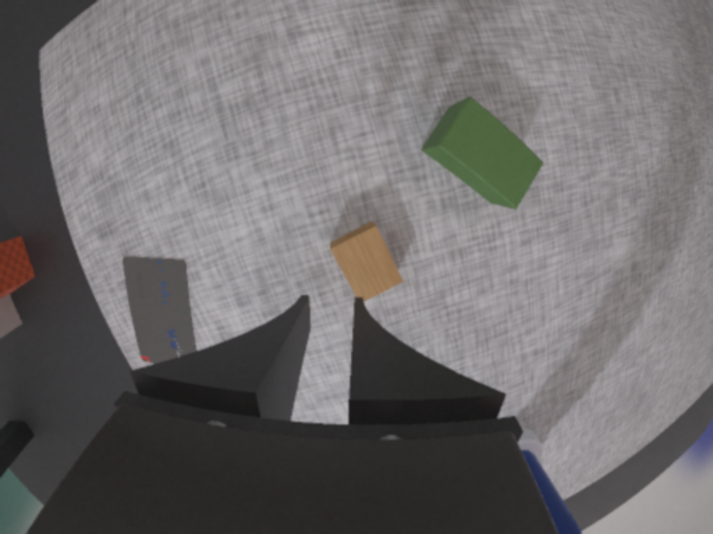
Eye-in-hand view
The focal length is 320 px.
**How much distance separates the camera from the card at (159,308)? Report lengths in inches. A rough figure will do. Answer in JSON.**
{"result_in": 8}

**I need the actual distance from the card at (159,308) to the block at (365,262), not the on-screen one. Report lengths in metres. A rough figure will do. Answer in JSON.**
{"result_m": 0.15}

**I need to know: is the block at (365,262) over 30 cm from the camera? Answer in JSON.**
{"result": false}

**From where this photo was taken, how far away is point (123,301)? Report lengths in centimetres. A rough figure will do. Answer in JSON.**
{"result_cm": 19}

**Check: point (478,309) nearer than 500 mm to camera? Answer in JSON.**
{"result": true}

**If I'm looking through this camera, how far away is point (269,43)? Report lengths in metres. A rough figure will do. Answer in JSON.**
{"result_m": 0.15}

